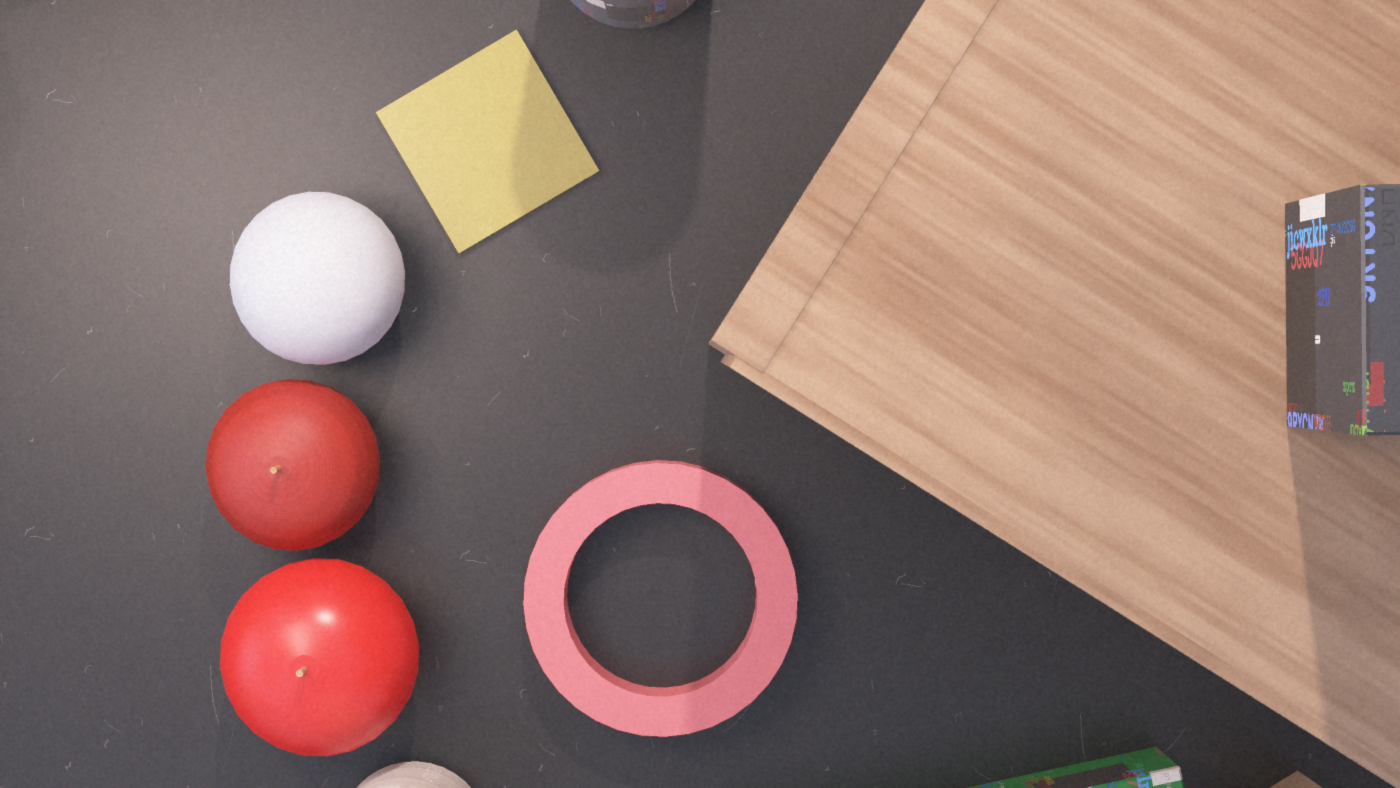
The camera is separated from the ball @ (317, 278) by 84 cm.
From the lens, the tile @ (487, 141) is about 90 cm away.
Comparing pixel (1279, 148) with pixel (450, 785), the object at greater depth is pixel (450, 785).
Pixel (969, 637) has a depth from the camera of 91 cm.
The depth of pixel (1327, 148) is 60 cm.
With pixel (1302, 353) set to zero depth, pixel (770, 634) sits at 30 cm.
In this image, the depth of pixel (1191, 772) is roughly 91 cm.
